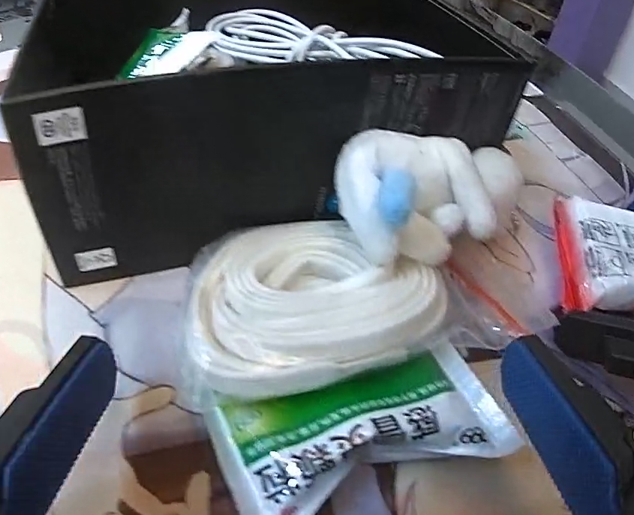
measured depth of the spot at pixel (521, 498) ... 11.6 cm
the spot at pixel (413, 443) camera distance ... 11.1 cm
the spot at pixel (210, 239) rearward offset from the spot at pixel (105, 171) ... 3.8 cm
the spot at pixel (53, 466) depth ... 7.3 cm
